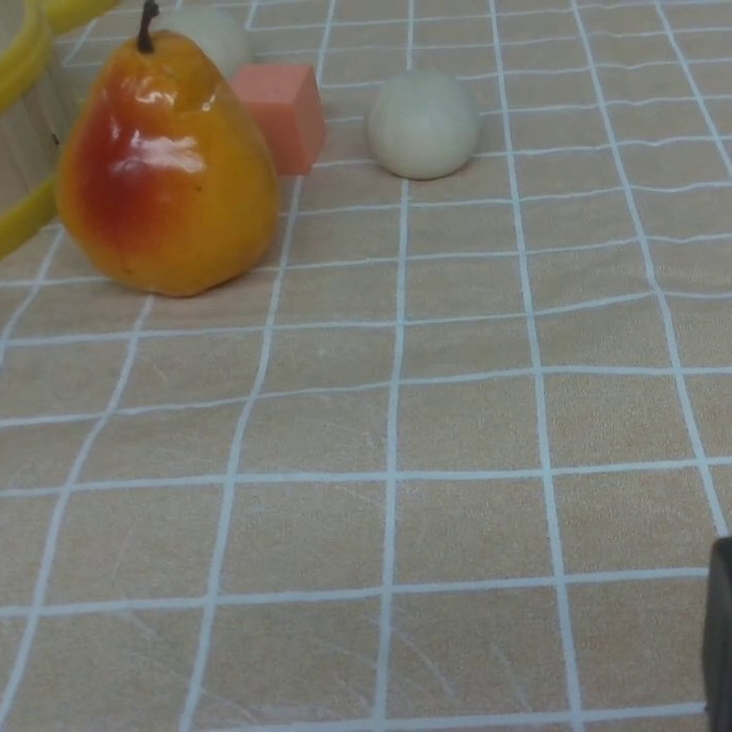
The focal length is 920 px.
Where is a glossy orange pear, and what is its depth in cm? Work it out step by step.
Pixel: (164, 181)
Opposite edges: (71, 236), (240, 103)
Size in the image = √((240 − 71)² + (236 − 103)²) = 215 px
Actual size ≈ 7.9 cm
Depth = focal length × actual size / size in the image = 920 × 7.9 / 215 = 33.8 cm
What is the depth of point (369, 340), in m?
0.338
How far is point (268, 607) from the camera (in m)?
0.260
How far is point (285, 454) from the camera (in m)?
0.297
